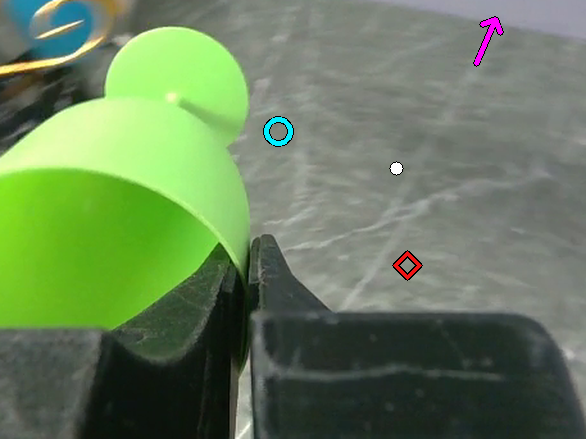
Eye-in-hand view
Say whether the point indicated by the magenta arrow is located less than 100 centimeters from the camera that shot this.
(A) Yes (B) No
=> (A)
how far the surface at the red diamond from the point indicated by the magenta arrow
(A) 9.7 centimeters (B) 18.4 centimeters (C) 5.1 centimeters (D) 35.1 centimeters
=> (D)
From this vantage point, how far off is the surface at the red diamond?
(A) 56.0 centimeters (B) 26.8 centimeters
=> (A)
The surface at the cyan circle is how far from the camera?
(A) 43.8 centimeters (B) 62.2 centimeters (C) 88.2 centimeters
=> (B)
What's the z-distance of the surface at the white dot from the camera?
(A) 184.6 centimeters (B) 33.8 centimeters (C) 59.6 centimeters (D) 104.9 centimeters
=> (C)
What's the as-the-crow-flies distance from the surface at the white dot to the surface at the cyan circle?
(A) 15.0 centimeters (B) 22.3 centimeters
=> (A)
